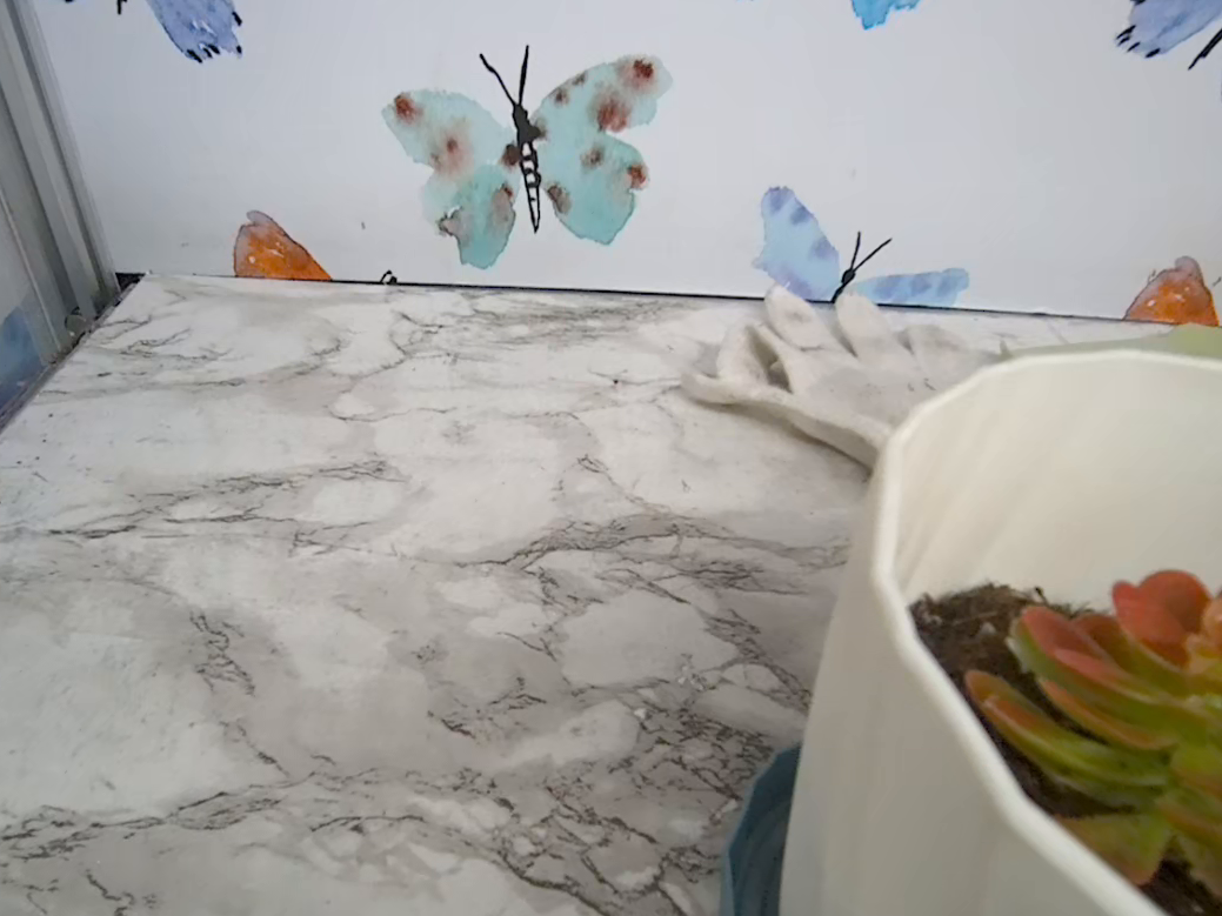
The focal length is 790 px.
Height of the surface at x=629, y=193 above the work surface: 1.5 in.
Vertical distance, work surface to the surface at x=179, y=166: 1.6 in.
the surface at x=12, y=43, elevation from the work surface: 3.9 in.
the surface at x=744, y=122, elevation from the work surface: 3.0 in.
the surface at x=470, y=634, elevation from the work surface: 0.0 in.
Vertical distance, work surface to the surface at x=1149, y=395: 4.8 in.
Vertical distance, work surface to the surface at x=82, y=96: 2.9 in.
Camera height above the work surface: 7.7 in.
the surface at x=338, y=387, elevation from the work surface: 0.0 in.
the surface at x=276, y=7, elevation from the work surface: 4.6 in.
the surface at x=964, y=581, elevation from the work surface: 3.1 in.
